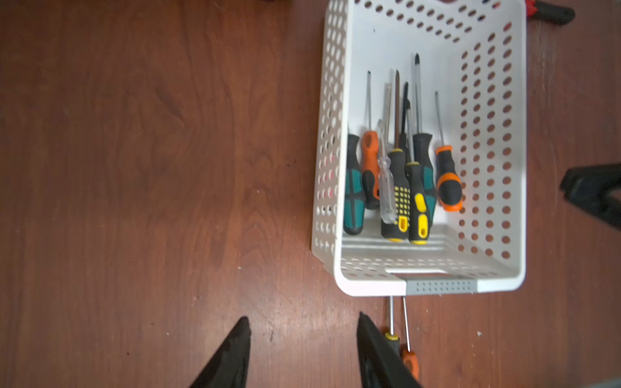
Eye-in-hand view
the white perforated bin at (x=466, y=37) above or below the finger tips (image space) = above
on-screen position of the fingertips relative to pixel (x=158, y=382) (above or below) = above
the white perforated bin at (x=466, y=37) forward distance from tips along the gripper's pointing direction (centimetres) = 27.3
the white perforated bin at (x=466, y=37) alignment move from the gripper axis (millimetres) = right 211 and up 138
